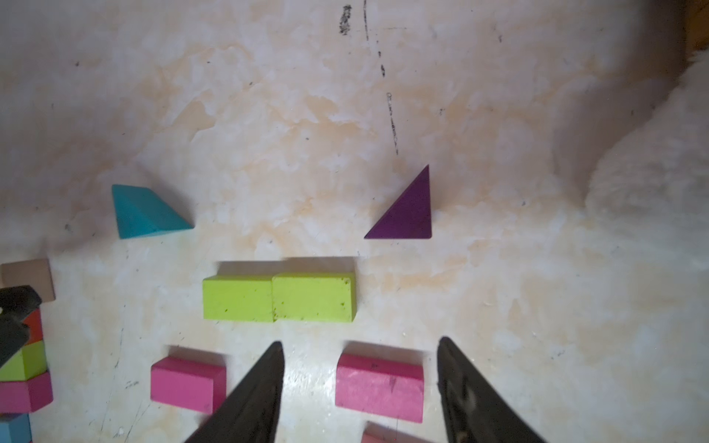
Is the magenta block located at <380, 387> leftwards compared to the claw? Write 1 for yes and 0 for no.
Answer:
0
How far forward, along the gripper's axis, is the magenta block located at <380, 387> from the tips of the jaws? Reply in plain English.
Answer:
Moving straight along its axis, the tool tip reaches the level of the magenta block located at <380, 387> after 0.040 m.
